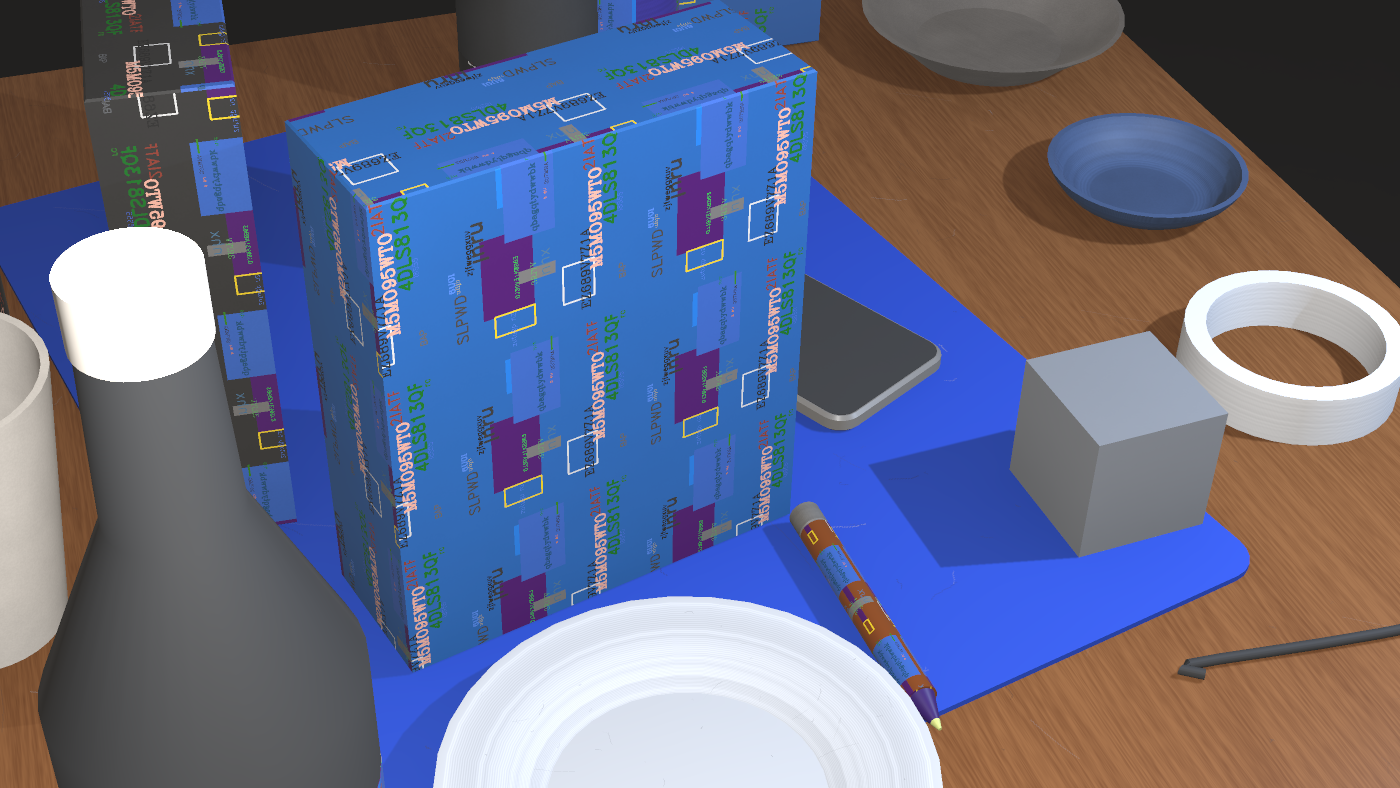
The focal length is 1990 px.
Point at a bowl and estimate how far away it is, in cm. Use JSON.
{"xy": [1147, 170], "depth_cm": 99.8}
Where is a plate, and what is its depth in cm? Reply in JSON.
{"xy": [998, 35], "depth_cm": 110.7}
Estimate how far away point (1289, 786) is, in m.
0.689
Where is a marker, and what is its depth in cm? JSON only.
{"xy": [865, 609], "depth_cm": 73.2}
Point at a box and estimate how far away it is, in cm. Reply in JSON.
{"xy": [556, 318], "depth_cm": 66.3}
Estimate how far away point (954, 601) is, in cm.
75.4
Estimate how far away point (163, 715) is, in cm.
43.2
